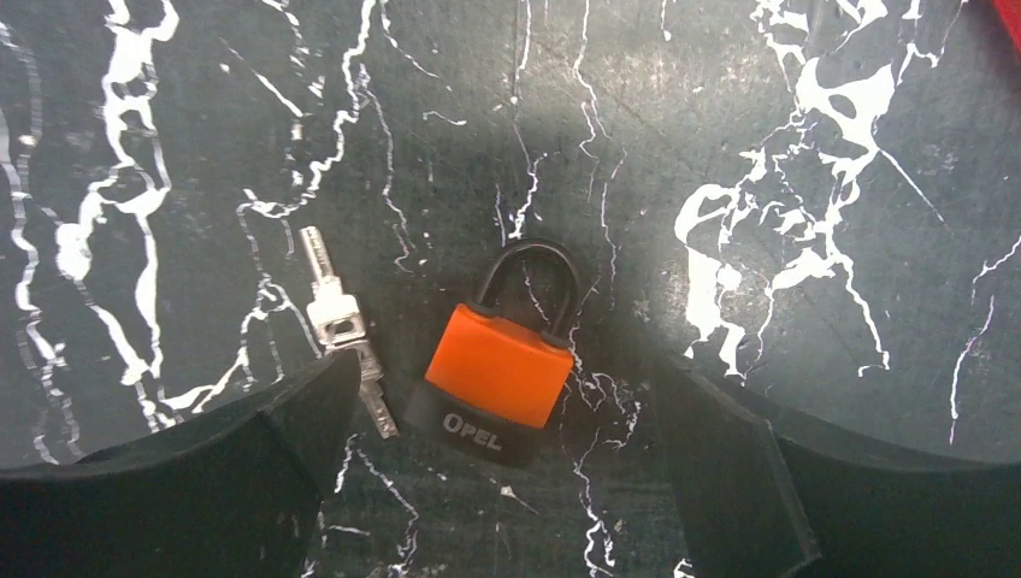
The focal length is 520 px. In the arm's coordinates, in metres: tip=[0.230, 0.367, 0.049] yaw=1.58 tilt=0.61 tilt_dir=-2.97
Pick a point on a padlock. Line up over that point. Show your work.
Padlock: pixel (487, 391)
Where the gripper would land: (508, 346)
Gap right in the picture ≈ -0.007 m
Gap up in the picture ≈ -0.015 m
Picture right, in the arm's axes = (cos(yaw), sin(yaw)) = (cos(1.58), sin(1.58)) = (-0.009, 1.000)
Picture up, in the arm's axes = (-sin(yaw), cos(yaw)) = (-1.000, -0.009)
Move = gap right × picture right + gap up × picture up = -0.007 × (-0.009, 1.000) + (-0.015) × (-1.000, -0.009) = (0.015, -0.007) m
New position = tip + move = (0.230, 0.367) + (0.015, -0.007) = (0.245, 0.360) m
Length of the move = √(0.015² + (-0.007)²) = 0.017 m
Lined up to begin with (within 0.02 m)? 0.017 < 0.02, so yes
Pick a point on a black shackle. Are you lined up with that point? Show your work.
Black shackle: pixel (523, 249)
Where the gripper would land: (508, 346)
Gap right in the picture ≈ 0.002 m
Gap up in the picture ≈ 0.027 m
Picture right, in the arm's axes = (cos(yaw), sin(yaw)) = (cos(1.58), sin(1.58)) = (-0.009, 1.000)
Picture up, in the arm's axes = (-sin(yaw), cos(yaw)) = (-1.000, -0.009)
Move = gap right × picture right + gap up × picture up = 0.002 × (-0.009, 1.000) + 0.027 × (-1.000, -0.009) = (-0.027, 0.002) m
New position = tip + move = (0.230, 0.367) + (-0.027, 0.002) = (0.203, 0.369) m
Length of the move = √((-0.027)² + 0.002²) = 0.027 m
Lined up (within 0.02 m)? 0.027 ≥ 0.02, so no
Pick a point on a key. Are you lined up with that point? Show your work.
Key: pixel (335, 313)
Where the gripper would land: (508, 346)
Gap right in the picture ≈ -0.062 m
Gap up in the picture ≈ 0.004 m
Picture right, in the arm's axes = (cos(yaw), sin(yaw)) = (cos(1.58), sin(1.58)) = (-0.009, 1.000)
Picture up, in the arm's axes = (-sin(yaw), cos(yaw)) = (-1.000, -0.009)
Move = gap right × picture right + gap up × picture up = -0.062 × (-0.009, 1.000) + 0.004 × (-1.000, -0.009) = (-0.003, -0.062) m
New position = tip + move = (0.230, 0.367) + (-0.003, -0.062) = (0.227, 0.305) m
Length of the move = √((-0.003)² + (-0.062)²) = 0.062 m
Lined up (within 0.02 m)? 0.062 ≥ 0.02, so no
